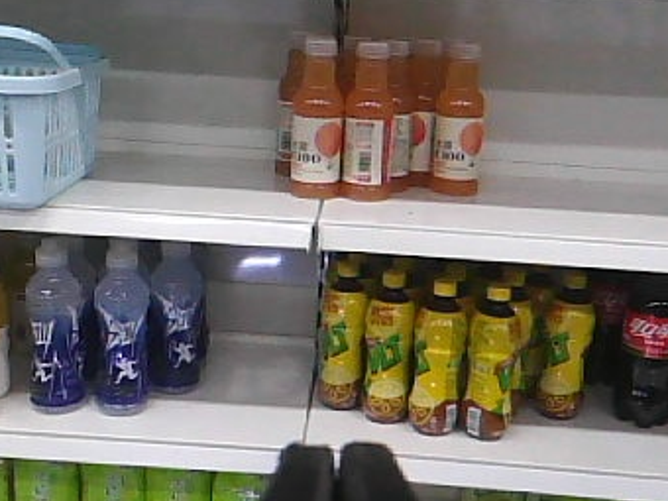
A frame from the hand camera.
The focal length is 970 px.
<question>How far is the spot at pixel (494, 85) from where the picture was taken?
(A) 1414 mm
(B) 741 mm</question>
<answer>(A) 1414 mm</answer>
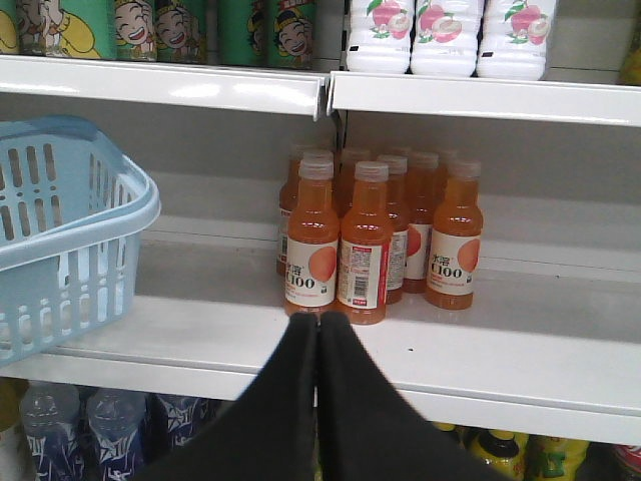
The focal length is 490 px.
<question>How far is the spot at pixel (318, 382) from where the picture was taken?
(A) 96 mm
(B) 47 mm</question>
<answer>(A) 96 mm</answer>
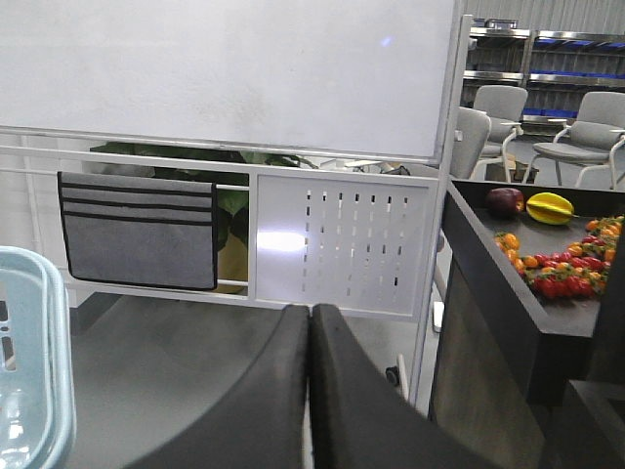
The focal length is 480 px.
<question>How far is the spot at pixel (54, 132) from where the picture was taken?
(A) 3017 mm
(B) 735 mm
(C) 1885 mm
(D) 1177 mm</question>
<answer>(D) 1177 mm</answer>
